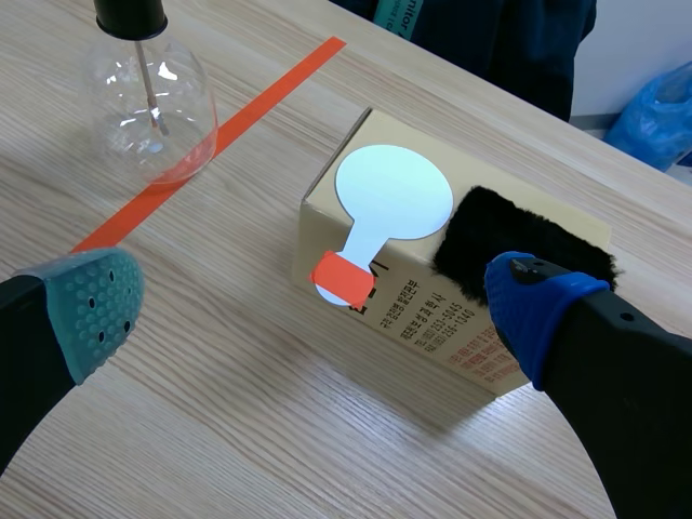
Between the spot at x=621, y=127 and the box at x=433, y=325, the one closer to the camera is the box at x=433, y=325.
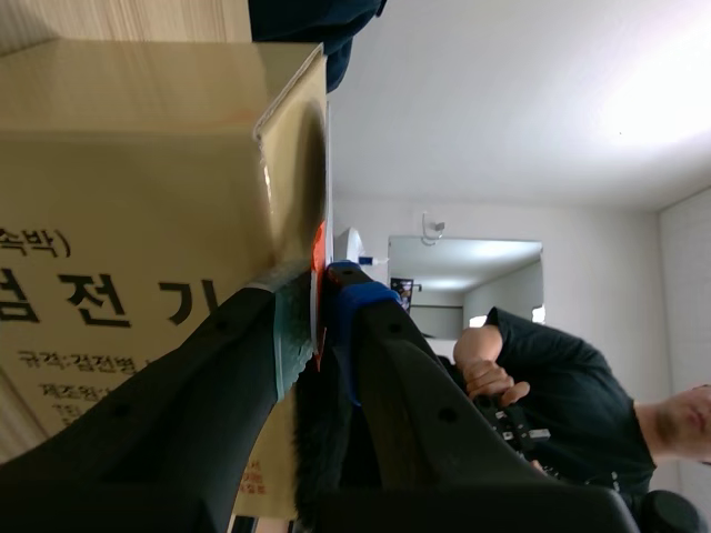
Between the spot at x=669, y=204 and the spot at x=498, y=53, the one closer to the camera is the spot at x=498, y=53.
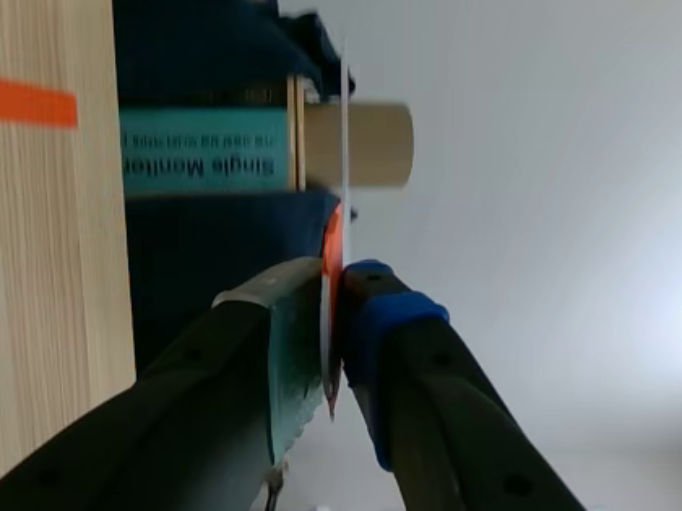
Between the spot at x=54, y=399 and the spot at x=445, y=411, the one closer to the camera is the spot at x=445, y=411.
